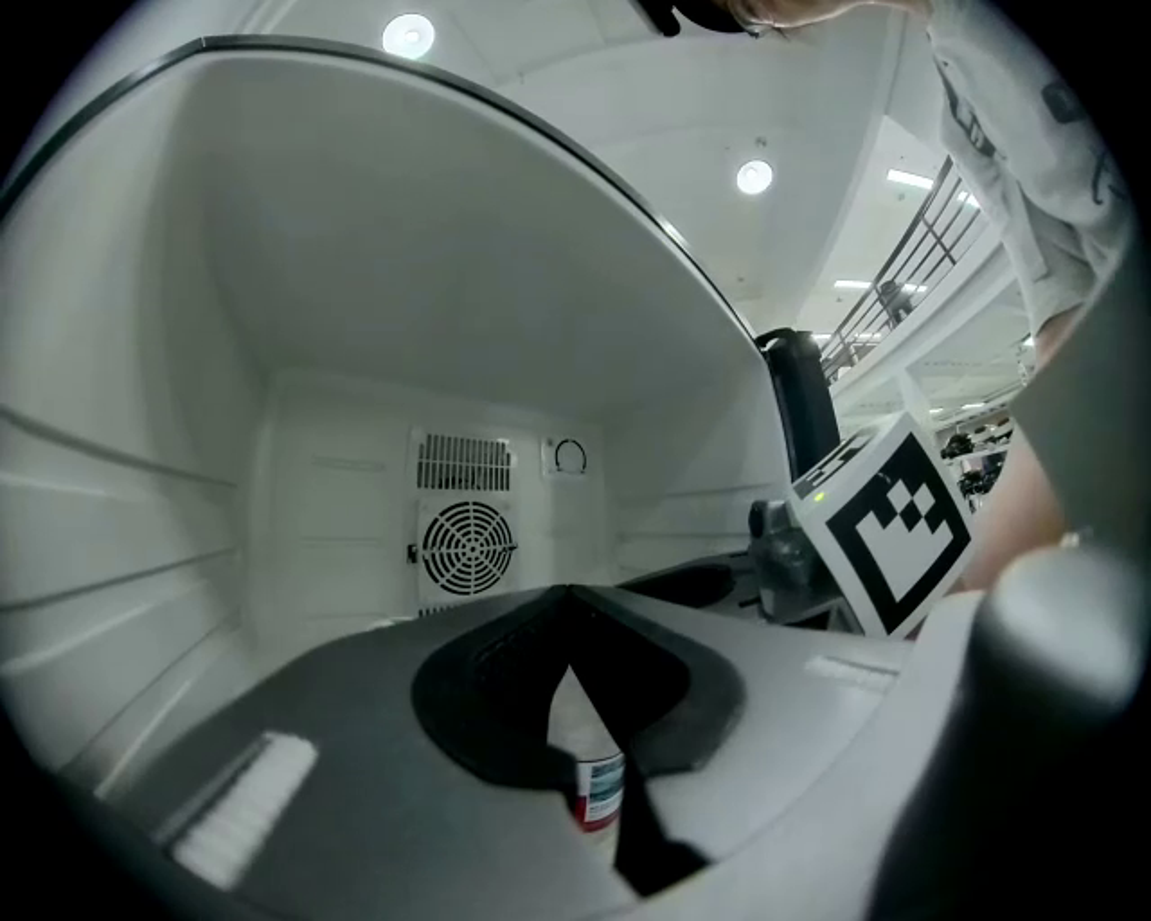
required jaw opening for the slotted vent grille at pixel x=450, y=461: 5 cm
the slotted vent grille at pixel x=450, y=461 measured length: 9 cm
